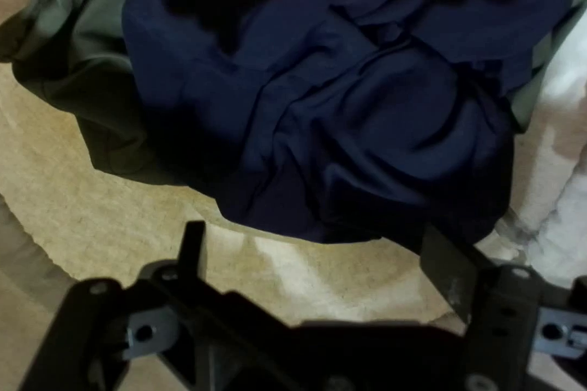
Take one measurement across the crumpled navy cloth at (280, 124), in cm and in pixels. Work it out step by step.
True span ≈ 22.8 cm
Edges: (147, 124), (514, 124)
Apparent span = 514 - 147 = 367 px
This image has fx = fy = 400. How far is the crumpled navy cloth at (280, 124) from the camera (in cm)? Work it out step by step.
Depth = focal length × true span / apparent span = 400 × 22.8 / 367 = 24.9 cm
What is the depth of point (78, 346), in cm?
8.7
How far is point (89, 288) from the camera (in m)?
0.107
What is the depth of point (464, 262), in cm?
13.1
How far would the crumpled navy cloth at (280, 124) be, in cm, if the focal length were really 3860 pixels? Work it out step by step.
Depth = focal length × true span / apparent span = 3860 × 22.8 / 367 = 239.8 cm
